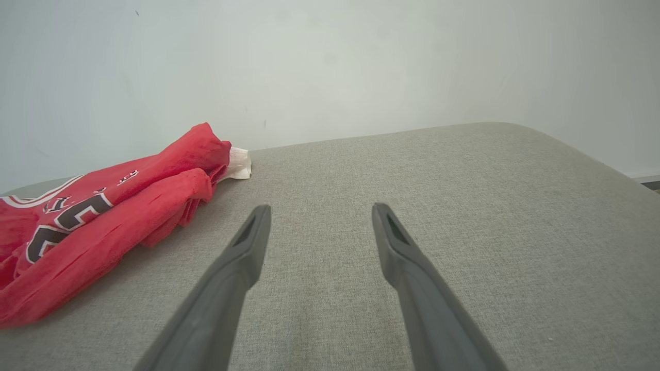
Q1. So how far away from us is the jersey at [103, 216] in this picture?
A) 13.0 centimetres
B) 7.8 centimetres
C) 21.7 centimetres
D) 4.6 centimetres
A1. C) 21.7 centimetres

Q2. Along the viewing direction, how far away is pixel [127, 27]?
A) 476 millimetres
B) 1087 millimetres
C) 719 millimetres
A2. A) 476 millimetres

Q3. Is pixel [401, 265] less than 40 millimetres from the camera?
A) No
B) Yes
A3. A) No

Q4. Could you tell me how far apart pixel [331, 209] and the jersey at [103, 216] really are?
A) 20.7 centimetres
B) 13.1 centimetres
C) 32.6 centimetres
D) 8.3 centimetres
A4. A) 20.7 centimetres

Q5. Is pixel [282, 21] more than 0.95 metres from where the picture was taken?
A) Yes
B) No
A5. B) No

